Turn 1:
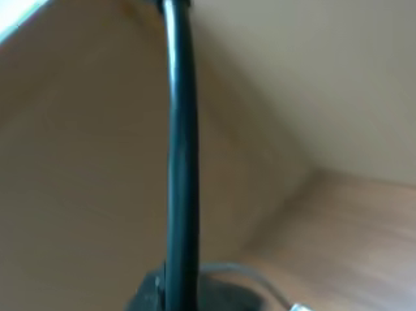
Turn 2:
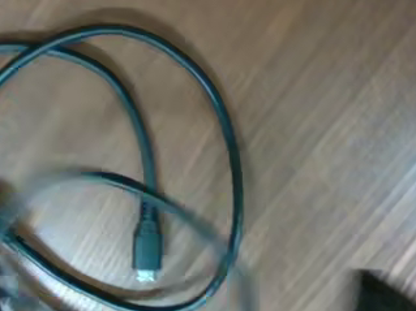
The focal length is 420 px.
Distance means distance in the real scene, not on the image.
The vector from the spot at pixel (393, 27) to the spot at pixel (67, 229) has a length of 0.20 m.
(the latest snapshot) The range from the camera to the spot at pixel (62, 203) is 0.22 m.
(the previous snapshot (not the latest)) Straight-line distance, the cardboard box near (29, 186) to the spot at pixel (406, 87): 0.74 m.
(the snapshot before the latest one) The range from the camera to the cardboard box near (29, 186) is 0.88 m.
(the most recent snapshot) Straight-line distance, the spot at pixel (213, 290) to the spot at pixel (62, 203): 0.09 m.
